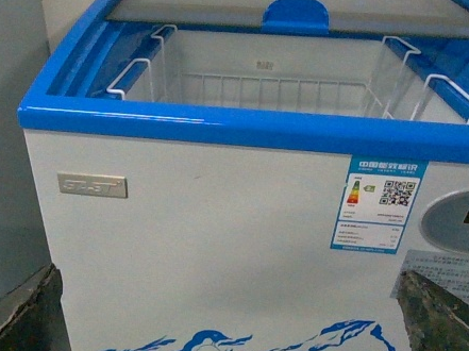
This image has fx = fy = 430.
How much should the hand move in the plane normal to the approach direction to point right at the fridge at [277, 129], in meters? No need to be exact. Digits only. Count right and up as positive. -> (0.06, -0.06)
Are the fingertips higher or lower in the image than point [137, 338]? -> higher
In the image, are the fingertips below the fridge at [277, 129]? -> yes
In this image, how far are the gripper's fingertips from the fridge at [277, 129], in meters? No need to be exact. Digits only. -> 0.28
